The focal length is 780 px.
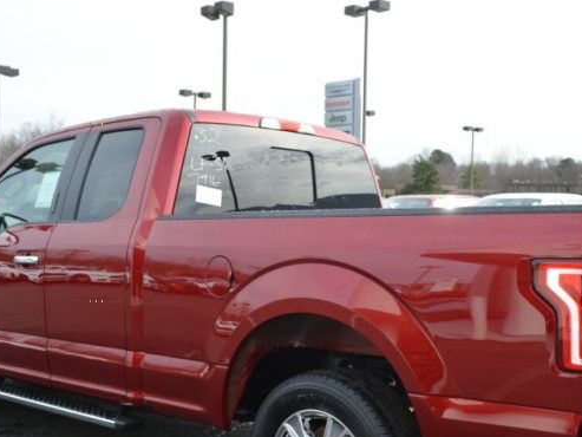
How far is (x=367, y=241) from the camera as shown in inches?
124

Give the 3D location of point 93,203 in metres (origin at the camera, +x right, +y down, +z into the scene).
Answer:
(-1.13, -0.08, 4.52)

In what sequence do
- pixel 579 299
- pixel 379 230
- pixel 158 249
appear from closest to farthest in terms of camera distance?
pixel 579 299, pixel 379 230, pixel 158 249

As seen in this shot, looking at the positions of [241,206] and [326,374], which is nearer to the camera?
[326,374]

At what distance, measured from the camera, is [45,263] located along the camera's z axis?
4590 mm

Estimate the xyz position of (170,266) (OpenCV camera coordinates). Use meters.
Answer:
(-0.59, 0.24, 3.88)

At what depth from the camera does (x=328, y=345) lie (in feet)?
11.4

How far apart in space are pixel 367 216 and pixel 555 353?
3.04 ft

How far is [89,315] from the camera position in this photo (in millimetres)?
4306

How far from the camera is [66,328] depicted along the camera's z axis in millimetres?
4455

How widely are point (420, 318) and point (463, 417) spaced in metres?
0.40

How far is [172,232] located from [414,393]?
155 cm

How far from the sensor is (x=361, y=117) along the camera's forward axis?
76.6 feet

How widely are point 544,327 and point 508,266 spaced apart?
0.81ft

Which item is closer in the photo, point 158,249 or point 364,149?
point 158,249

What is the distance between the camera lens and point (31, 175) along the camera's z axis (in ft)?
16.8

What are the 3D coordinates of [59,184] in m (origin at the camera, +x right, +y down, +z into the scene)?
(-1.40, -0.20, 4.81)

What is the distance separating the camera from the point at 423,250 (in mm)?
2964

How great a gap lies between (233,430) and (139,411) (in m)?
1.35

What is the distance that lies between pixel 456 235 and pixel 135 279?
184 cm

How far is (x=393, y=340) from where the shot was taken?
3.02 metres

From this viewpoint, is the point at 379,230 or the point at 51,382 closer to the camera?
the point at 379,230

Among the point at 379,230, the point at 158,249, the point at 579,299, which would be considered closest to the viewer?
the point at 579,299
